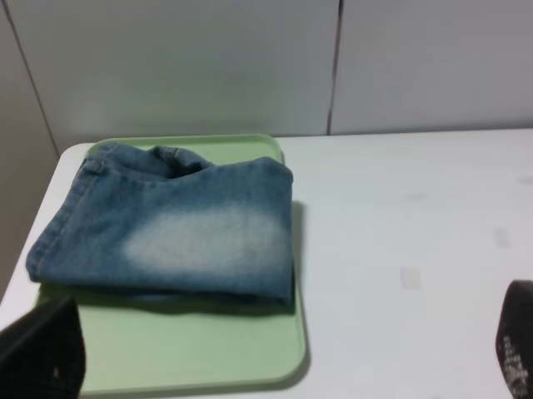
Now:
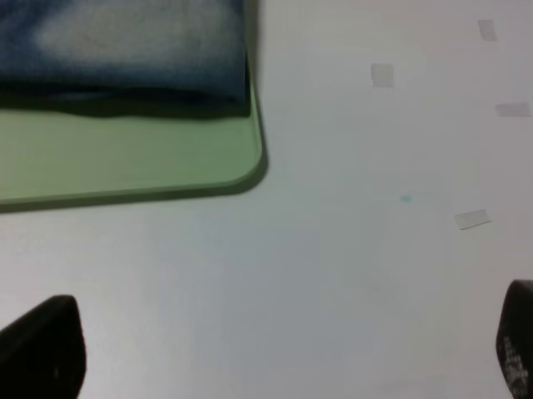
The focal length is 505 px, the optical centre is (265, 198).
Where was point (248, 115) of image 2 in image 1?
[293, 314]
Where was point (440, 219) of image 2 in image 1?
out of view
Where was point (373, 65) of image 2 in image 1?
[402, 269]
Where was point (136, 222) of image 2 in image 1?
out of view
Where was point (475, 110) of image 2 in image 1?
[497, 314]
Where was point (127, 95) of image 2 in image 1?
[193, 294]
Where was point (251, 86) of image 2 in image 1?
[297, 287]
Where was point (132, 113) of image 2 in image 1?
[195, 310]
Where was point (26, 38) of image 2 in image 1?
[117, 249]
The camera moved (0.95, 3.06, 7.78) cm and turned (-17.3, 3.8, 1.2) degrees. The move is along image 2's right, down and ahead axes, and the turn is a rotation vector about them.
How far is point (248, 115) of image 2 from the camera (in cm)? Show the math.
Match in image 1: (293, 314)
Lens distortion: small
Without the rotation = (293, 314) rotated by (17.3, -3.8, -1.2) degrees = (260, 159)
Parallax in y = 159 - 115 = 44 px
Pixels from centre = 159 - 198 = -39 px
Depth = (focal length * move down - pixels from centre * move ahead) / parallax = (505 * 3.06 - (-39) * 7.78) / 44 = (1545.3 - (-303.42)) / 44 = 1848.72 / 44 = 42.0 cm
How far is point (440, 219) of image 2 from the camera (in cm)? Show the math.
Match in image 1: out of view, so can't triangulate
Estimated depth ≈ 38.8 cm
